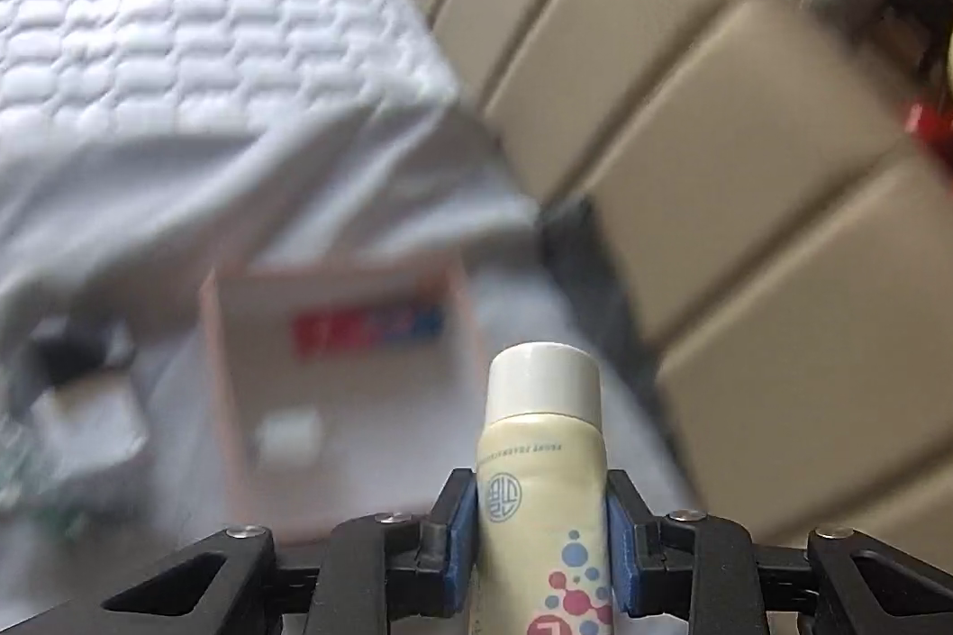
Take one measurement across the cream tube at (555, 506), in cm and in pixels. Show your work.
True size: about 2.4 cm
Edge pixels: (479, 506), (603, 506)
Apparent size = 603 - 479 = 124 px
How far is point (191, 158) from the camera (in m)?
0.53
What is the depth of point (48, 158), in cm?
44.7
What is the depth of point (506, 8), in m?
0.70
